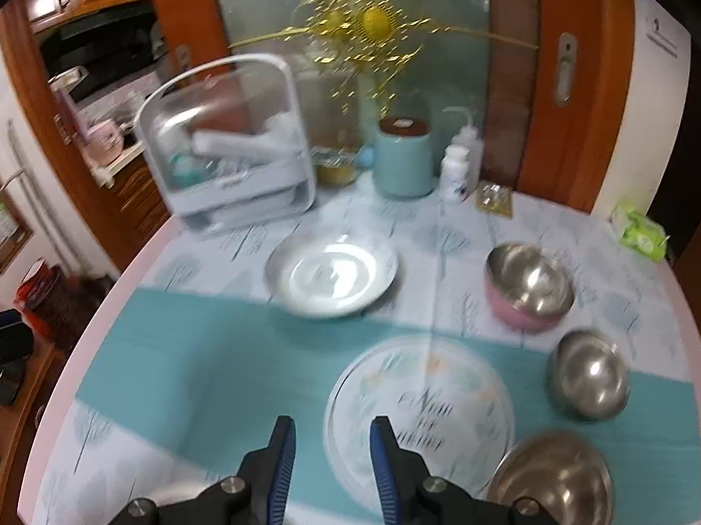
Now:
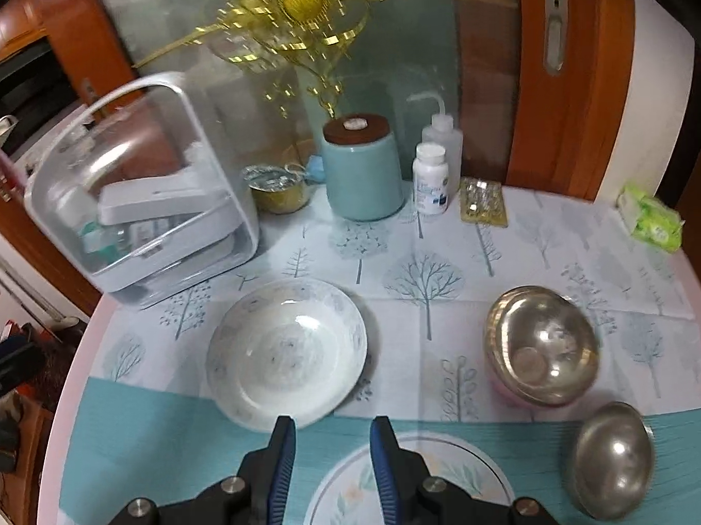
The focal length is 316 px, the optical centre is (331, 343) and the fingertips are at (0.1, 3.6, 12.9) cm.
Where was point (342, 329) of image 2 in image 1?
[377, 259]
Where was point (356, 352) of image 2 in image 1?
[386, 275]
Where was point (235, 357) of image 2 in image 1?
[288, 267]
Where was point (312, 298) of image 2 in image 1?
[356, 236]
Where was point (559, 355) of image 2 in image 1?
[545, 293]
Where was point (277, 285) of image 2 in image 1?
[328, 225]
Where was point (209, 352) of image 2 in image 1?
[268, 262]
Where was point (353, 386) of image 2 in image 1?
[380, 296]
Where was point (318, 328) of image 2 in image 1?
[357, 257]
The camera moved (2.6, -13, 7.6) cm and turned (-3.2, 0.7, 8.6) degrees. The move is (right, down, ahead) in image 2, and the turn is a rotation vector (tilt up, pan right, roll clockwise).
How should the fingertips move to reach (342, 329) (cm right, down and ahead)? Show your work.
In image 1: (377, 259)
Lens distortion: small
With the camera's turn undone = (377, 259) rotated by (3.2, -0.7, -8.6) degrees = (359, 234)
Disparity in y = 234 - 329 = -95 px
Pixels from centre = 234 - 343 = -109 px
Depth = (focal length * move down - pixels from centre * move ahead) / disparity = (316 * (-13) - (-109) * 7.6) / (-95) = (-4108 - (-828.4)) / (-95) = -3279.6 / (-95) = 34.5 cm
Right of the camera = (x - centre x) * depth / focal length = (342 - 331) * 34.5 / 316 = 1.2 cm
Down from the camera = (y - centre y) * depth / focal length = (329 - 343) * 34.5 / 316 = -1.5 cm
Offset = (right, down, depth) - fingertips = (1.2, -1.5, 34.5) - (0.1, 3.6, 12.9) = (1.1, -5.1, 21.6) cm
Would closing now pinch that exact spot? no
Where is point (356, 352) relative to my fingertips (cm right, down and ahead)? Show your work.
In image 1: (386, 275)
Lens distortion: small
With the camera's turn undone = (386, 275) rotated by (3.2, -0.7, -8.6) degrees = (371, 249)
Disparity in y = 249 - 352 = -103 px
Pixels from centre = 249 - 343 = -94 px
Depth = (focal length * move down - pixels from centre * move ahead) / disparity = (316 * (-13) - (-94) * 7.6) / (-103) = (-4108 - (-714.4)) / (-103) = -3393.6 / (-103) = 32.9 cm
Right of the camera = (x - centre x) * depth / focal length = (356 - 331) * 32.9 / 316 = 2.6 cm
Down from the camera = (y - centre y) * depth / focal length = (352 - 343) * 32.9 / 316 = 0.9 cm
Offset = (right, down, depth) - fingertips = (2.6, 0.9, 32.9) - (0.1, 3.6, 12.9) = (2.5, -2.7, 20.0) cm
Would closing now pinch that exact spot? no
